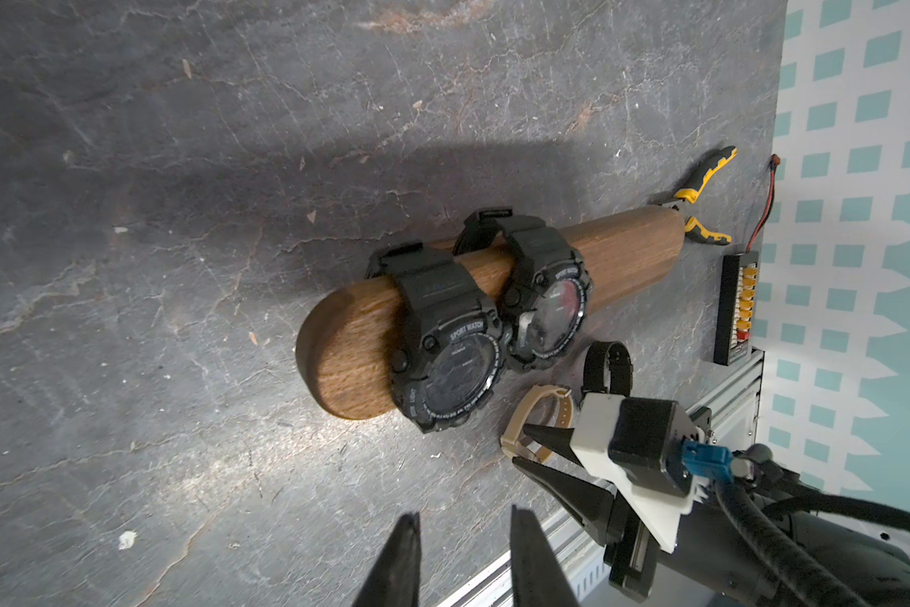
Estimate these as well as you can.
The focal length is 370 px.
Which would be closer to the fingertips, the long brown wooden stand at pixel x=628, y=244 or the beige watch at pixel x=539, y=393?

The long brown wooden stand.

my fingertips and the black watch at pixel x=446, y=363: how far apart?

Roughly 2.2 inches.

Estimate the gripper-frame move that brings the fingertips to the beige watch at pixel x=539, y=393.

2.4 inches to the right; 3.8 inches down; 7.3 inches forward.

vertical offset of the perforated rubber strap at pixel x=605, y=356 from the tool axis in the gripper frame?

3.5 inches down.

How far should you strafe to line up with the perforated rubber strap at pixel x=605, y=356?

5.1 inches to the right.

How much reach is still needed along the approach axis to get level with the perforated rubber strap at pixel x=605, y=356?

Roughly 9.0 inches.

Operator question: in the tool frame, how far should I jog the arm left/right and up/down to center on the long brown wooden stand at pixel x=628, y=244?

3.8 inches to the right; 1.1 inches up.

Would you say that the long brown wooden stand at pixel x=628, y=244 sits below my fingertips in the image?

No.

